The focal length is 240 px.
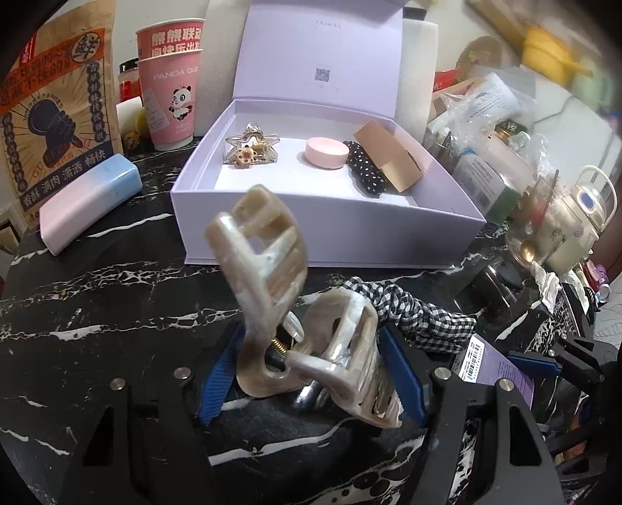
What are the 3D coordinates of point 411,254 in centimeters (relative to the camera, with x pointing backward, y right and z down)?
(-17.0, 7.7, -0.7)

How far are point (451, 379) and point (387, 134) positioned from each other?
252mm

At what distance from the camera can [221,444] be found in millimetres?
88

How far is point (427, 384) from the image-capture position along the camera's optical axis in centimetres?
6.7

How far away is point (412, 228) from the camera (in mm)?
149

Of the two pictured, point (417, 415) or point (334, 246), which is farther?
point (334, 246)

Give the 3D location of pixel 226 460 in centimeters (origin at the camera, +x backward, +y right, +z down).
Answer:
(-8.3, -4.2, 9.8)

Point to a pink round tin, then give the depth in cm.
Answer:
(327,152), 24.0 cm

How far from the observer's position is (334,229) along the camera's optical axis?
143 mm

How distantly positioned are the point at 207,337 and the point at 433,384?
117 millimetres

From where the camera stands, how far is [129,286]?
131 mm

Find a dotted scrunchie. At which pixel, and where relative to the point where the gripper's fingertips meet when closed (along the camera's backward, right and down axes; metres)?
(366,171), offset (-0.104, 0.059, -0.132)

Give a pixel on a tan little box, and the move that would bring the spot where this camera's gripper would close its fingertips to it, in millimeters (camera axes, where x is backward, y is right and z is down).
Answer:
[389,161], offset (-84, 80, -136)

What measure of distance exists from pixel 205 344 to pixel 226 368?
0.044 meters

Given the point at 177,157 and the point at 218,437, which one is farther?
the point at 177,157

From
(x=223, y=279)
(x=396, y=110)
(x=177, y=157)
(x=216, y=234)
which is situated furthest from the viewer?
(x=396, y=110)

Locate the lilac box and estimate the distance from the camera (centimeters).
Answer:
(319, 233), 14.4 centimeters

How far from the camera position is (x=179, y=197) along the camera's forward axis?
11.1 cm

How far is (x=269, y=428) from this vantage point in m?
0.099

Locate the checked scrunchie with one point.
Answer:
[420,319]

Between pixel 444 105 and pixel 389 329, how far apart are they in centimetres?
34.6

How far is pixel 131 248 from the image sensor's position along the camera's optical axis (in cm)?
15.0

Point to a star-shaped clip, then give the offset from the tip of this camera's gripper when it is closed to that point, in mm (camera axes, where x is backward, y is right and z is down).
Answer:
[253, 148], offset (-95, -59, -155)
